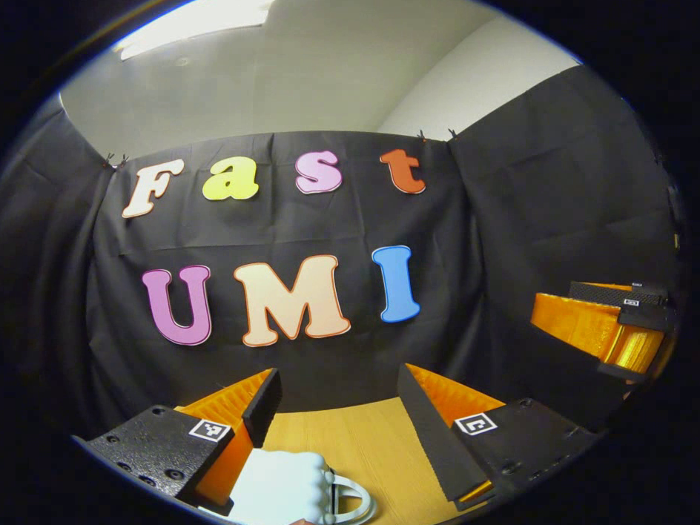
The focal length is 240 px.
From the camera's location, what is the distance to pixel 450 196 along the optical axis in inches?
36.27

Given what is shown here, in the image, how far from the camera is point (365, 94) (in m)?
1.713

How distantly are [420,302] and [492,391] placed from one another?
552mm

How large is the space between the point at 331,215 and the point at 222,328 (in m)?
0.563

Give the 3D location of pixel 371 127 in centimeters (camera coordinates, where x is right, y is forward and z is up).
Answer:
(25.7, 222.9, 169.9)

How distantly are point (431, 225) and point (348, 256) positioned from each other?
38.1cm

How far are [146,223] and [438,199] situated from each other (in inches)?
45.54

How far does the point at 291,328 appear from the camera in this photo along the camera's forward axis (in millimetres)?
677

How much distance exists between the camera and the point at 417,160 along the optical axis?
976 millimetres

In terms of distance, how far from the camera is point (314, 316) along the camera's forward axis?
701 millimetres

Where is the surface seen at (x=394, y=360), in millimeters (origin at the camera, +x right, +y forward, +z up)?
(159, 743, -382)

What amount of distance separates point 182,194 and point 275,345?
0.696 meters

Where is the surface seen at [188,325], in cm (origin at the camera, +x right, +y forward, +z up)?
(-51.3, 60.7, -23.0)

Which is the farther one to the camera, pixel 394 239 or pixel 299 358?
pixel 394 239

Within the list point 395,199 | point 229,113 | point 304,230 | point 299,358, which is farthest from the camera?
point 229,113

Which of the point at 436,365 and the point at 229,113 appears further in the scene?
the point at 229,113

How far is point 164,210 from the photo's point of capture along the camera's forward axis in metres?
0.648

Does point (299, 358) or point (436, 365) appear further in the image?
point (436, 365)

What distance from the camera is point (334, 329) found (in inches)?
27.89

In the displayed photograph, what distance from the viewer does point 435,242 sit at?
0.881 meters

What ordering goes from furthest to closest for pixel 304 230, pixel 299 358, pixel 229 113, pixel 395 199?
pixel 229 113 > pixel 395 199 > pixel 304 230 > pixel 299 358

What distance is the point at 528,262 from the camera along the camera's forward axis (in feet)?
2.468

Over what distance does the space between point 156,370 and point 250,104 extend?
96.35 inches
